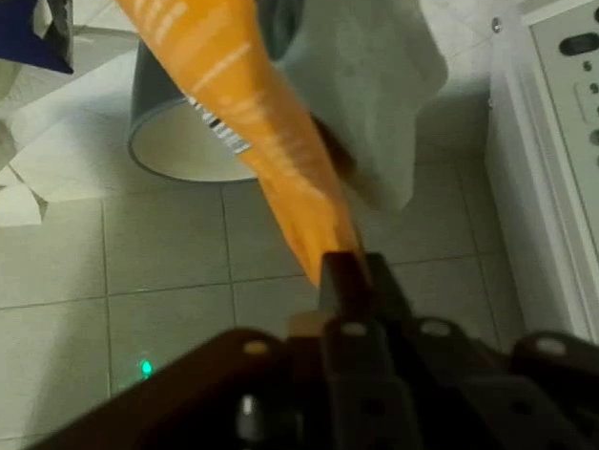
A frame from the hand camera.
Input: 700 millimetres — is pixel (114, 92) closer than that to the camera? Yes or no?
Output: Yes
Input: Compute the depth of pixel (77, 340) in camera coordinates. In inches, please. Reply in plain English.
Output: The distance between the lens and pixel (77, 340) is 24.0 inches.
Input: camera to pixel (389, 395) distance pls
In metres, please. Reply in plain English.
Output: The camera sees pixel (389, 395) at a depth of 0.102 metres.
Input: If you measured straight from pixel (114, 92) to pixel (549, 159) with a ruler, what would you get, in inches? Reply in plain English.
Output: The Euclidean distance from pixel (114, 92) to pixel (549, 159) measures 11.1 inches.
